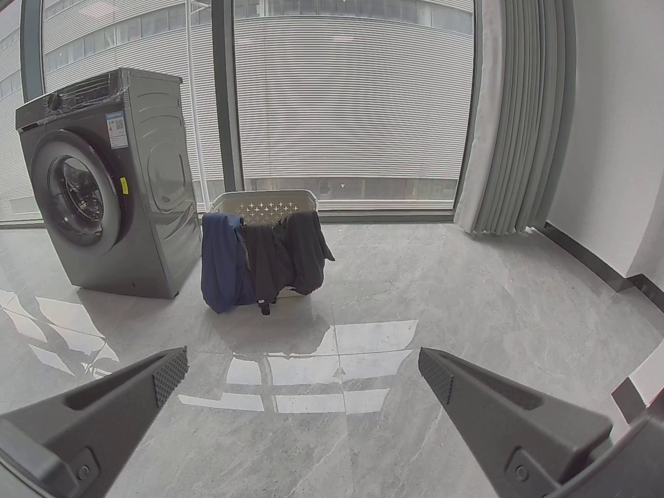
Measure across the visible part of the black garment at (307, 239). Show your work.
Real span ≈ 25.9 cm
Edge pixels: (304, 211), (313, 290)
Span in pixels = √((313 - 304)² + (290 - 211)²) = 80 px
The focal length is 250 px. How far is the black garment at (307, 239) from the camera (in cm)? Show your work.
Distance from the camera = focal length × real span / span in pixels = 250 × 25.9 / 80 = 80.9 cm
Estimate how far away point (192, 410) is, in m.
0.53
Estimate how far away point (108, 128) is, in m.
0.61
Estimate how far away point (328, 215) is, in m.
1.53
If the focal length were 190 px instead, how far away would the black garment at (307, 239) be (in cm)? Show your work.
Distance from the camera = focal length × real span / span in pixels = 190 × 25.9 / 80 = 61.5 cm
